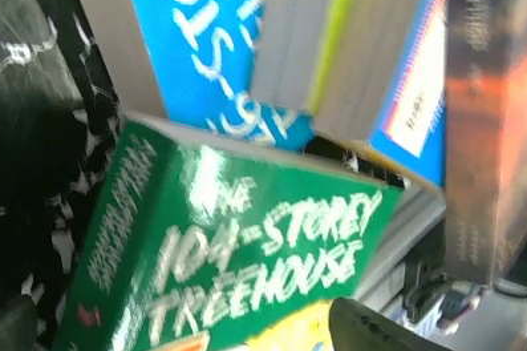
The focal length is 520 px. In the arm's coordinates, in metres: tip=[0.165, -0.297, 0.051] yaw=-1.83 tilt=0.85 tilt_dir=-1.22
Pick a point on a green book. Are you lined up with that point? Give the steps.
Green book: pixel (225, 242)
Where the gripper would land if lowered straight down: (185, 306)
Offset right in the image ≈ 0.013 m
Offset up in the image ≈ 0.018 m
Image right, in the arm's axes = (cos(yaw), sin(yaw)) = (cos(-1.83), sin(-1.83)) = (-0.256, -0.967)
Image up, in the arm's axes = (-sin(yaw), cos(yaw)) = (0.967, -0.256)
Move = offset right · image right + offset up · image up = 0.013 · (-0.256, -0.967) + 0.018 · (0.967, -0.256) = (0.014, -0.017) m
Goal = tip + move = (0.165, -0.297) + (0.014, -0.017) = (0.179, -0.314) m
Distance to move = √(0.014² + (-0.017)²) = 0.022 m
Lined up (within 0.02 m)? 0.022 ≥ 0.02, so no
